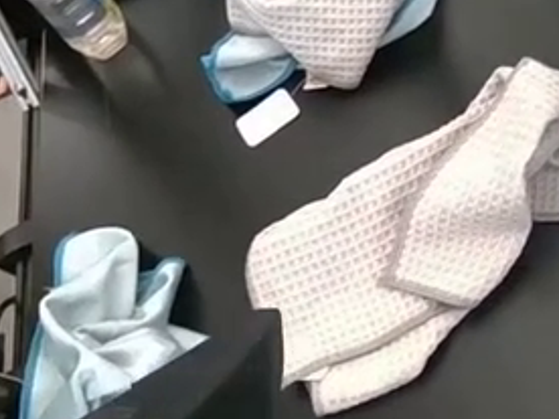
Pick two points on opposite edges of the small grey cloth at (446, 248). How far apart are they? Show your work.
Actual span ≈ 11.3 cm
Endpoints: (385, 156), (481, 299)
Apparent span = √((481 - 385)² + (299 - 156)²) = 172 px
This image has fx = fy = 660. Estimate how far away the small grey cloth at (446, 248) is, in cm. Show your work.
Depth = focal length × actual span / apparent span = 660 × 11.3 / 172 = 43.4 cm
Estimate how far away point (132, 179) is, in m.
0.557
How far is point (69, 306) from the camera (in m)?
0.421
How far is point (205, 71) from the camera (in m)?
0.592
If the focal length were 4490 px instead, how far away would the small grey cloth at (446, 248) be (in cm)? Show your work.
Depth = focal length × actual span / apparent span = 4490 × 11.3 / 172 = 295.0 cm
